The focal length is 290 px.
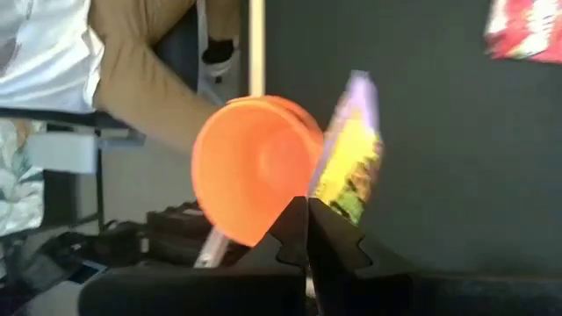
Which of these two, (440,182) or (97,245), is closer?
(440,182)

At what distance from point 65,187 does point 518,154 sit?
1.959 metres

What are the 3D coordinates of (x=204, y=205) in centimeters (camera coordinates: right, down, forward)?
(-9.1, 5.4, 32.5)

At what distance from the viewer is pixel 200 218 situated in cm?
49.6

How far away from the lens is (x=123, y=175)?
1.498 m

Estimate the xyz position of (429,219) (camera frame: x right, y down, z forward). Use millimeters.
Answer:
(166, 69, 323)

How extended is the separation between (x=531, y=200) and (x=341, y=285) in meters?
0.319

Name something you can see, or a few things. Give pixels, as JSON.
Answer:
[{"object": "yellow packet", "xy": [352, 171]}]

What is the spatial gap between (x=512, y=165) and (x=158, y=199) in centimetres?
142.5

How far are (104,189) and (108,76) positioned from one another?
1171 mm

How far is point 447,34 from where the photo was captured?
0.299 m

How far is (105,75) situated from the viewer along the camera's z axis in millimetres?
638

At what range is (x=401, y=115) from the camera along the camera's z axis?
326mm

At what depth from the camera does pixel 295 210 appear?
0.091m

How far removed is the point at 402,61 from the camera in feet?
1.052

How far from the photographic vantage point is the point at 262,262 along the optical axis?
0.061m

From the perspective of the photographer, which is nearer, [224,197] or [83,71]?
[224,197]

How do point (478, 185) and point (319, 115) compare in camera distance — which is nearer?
point (478, 185)
